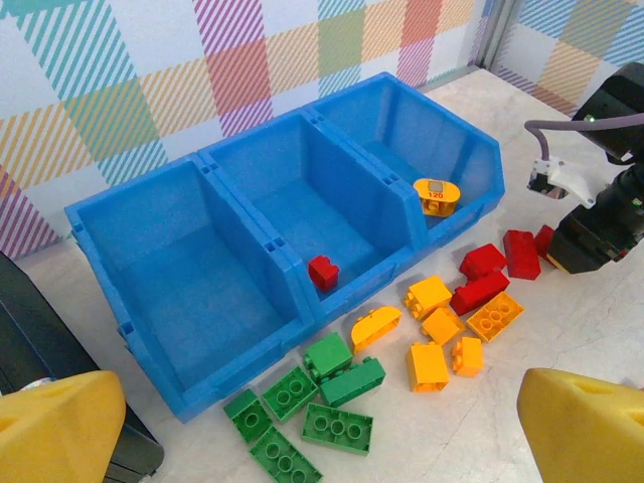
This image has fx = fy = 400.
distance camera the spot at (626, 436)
6.3 centimetres
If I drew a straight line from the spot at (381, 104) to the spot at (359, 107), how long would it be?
4.1 centimetres
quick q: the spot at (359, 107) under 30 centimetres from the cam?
no
